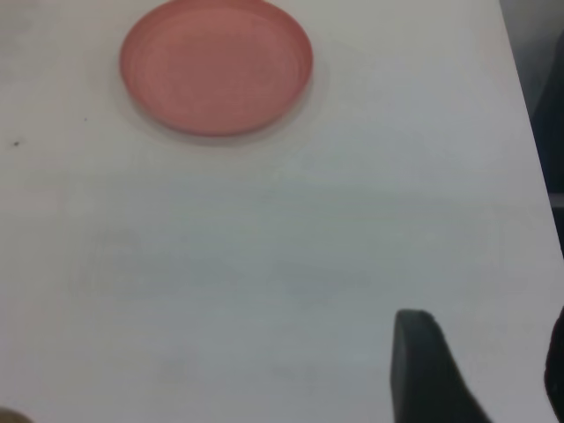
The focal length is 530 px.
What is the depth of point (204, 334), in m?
0.442
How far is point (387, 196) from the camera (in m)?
0.516
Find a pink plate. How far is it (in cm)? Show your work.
Pixel: (212, 66)
Edges: (121, 67), (311, 67)
Size in the image = 311 − 121 = 190 px
True size ≈ 20.1 cm
Depth = focal length × true size / size in the image = 530 × 20.1 / 190 = 56.1 cm
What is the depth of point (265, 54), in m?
0.600
